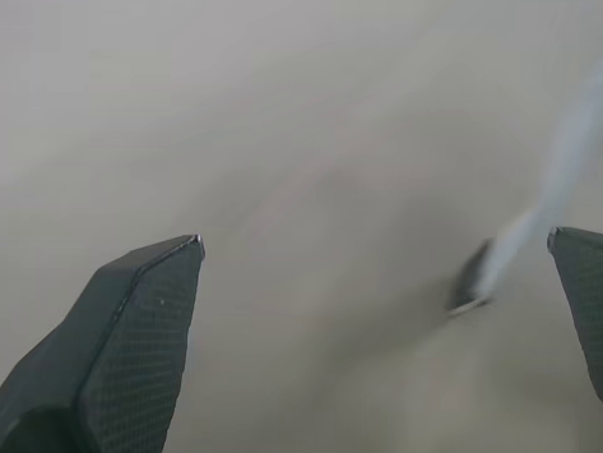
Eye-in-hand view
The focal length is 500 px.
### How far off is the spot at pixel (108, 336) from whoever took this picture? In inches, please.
2.6

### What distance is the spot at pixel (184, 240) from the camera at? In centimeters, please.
9.7

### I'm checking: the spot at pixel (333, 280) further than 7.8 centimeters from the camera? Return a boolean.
True

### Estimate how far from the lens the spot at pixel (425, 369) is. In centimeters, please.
12.0

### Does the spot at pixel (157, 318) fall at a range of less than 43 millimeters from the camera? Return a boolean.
False

